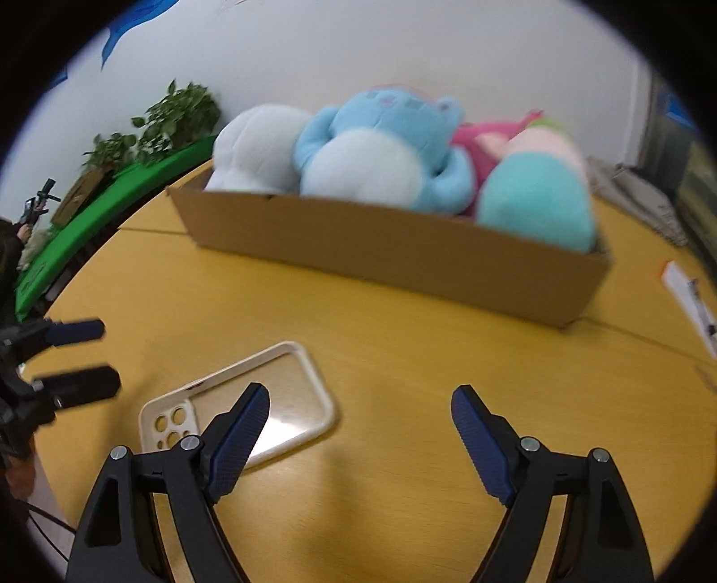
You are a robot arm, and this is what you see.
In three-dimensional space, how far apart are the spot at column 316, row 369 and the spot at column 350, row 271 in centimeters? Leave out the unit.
8.7

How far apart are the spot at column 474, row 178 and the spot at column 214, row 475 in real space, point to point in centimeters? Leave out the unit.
28.1

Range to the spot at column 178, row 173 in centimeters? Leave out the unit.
85.7

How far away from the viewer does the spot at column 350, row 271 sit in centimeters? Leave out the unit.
22.9

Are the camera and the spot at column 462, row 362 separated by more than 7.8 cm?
yes

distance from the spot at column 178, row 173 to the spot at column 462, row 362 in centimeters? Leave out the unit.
122.4

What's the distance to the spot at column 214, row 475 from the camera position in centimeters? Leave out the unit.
6.2

